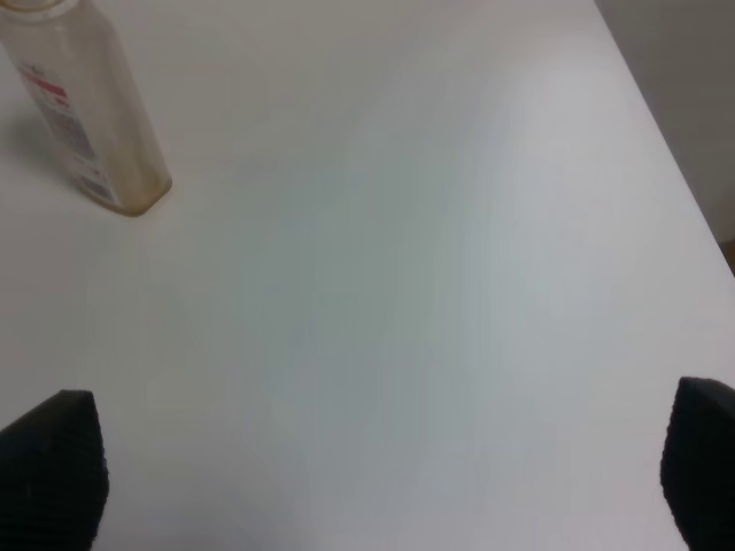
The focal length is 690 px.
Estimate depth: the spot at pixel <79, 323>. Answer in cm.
38.1 cm.

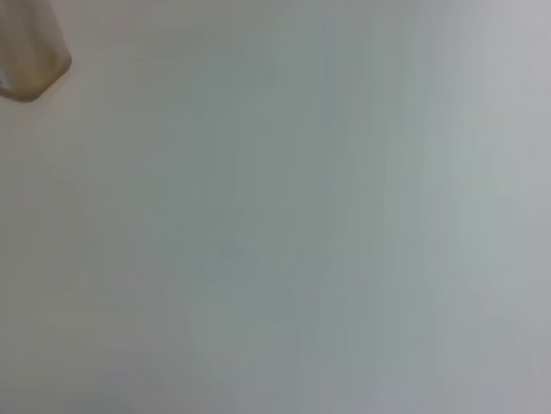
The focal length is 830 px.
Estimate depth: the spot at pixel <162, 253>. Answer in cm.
37.4 cm.

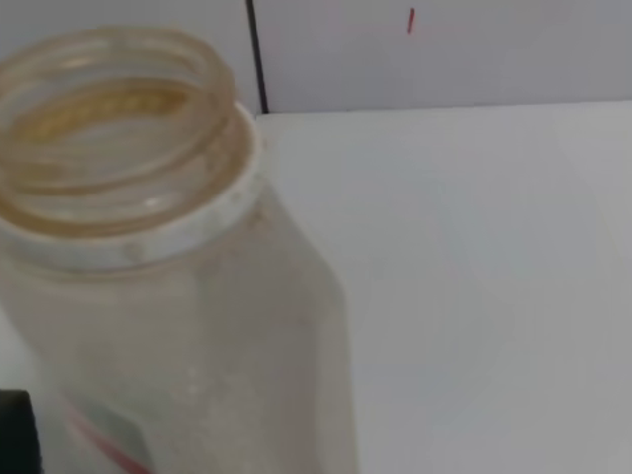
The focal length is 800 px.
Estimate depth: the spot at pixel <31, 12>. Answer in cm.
37.8 cm.

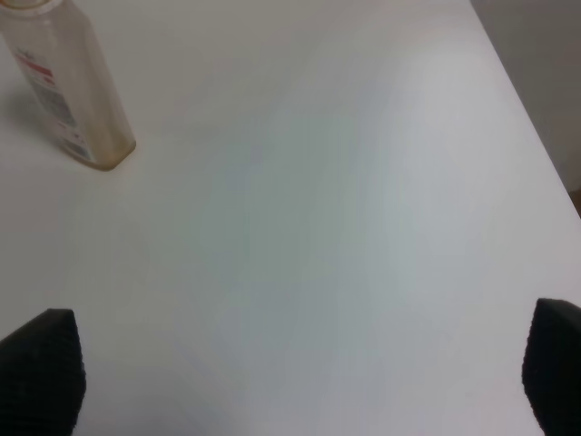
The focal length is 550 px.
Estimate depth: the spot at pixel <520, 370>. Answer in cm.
32.9 cm.

